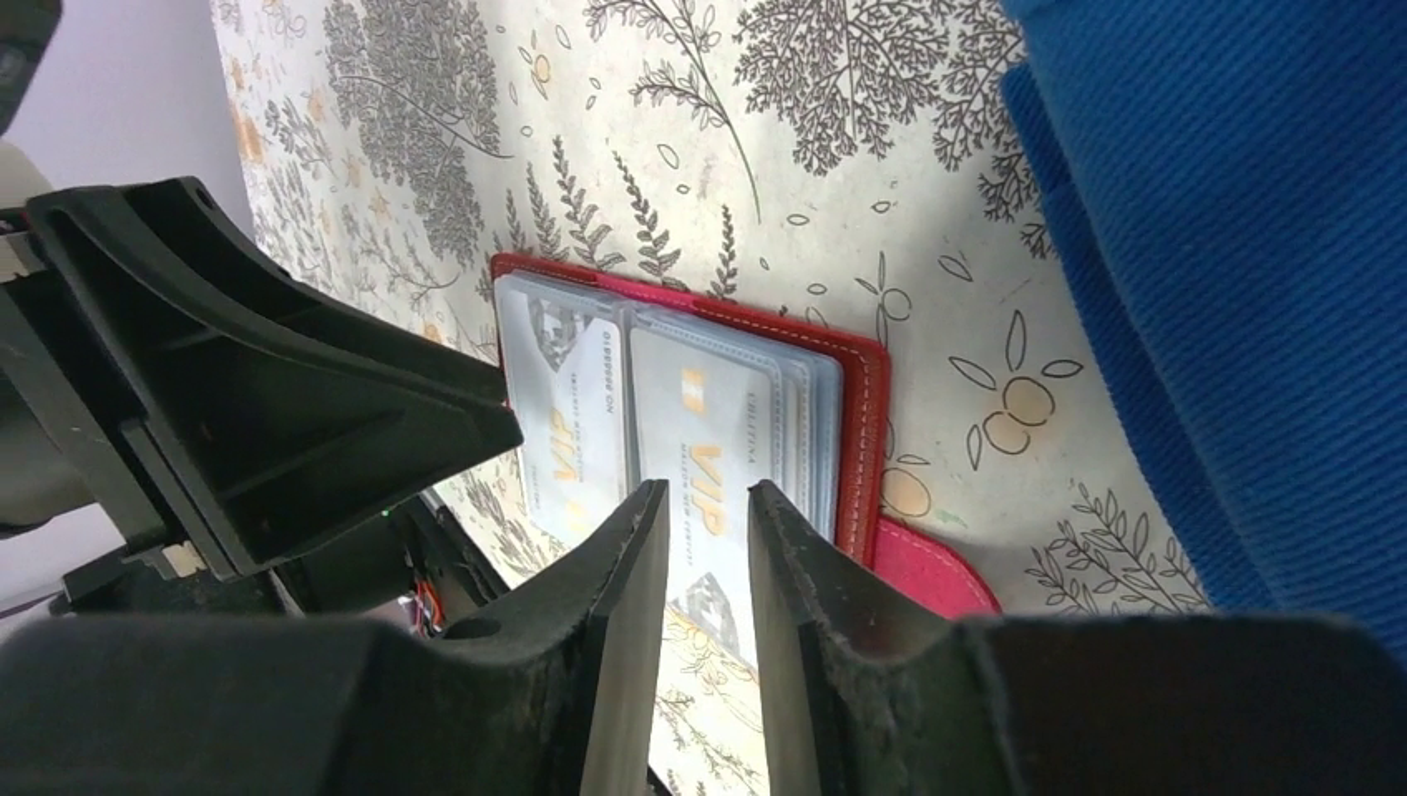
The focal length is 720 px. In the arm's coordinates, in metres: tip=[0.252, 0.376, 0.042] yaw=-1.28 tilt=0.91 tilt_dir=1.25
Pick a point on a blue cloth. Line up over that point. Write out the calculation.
Blue cloth: at (1208, 111)
Spot straight below the gripper: (785, 456)
Offset right in the image: about 0.073 m
Offset up in the image: about 0.074 m
Image right, in the arm's axes = (cos(yaw), sin(yaw)) = (cos(-1.28), sin(-1.28)) = (0.287, -0.958)
Image up, in the arm's axes = (-sin(yaw), cos(yaw)) = (0.958, 0.287)
Move = offset right * image right + offset up * image up = 0.073 * (0.287, -0.958) + 0.074 * (0.958, 0.287) = (0.092, -0.049) m
Goal = tip + move = (0.252, 0.376) + (0.092, -0.049) = (0.344, 0.327) m
Distance to move = sqrt(0.092^2 + (-0.049)^2) = 0.104 m
Already lined up (within 0.02 m)? 0.104 >= 0.02, so no
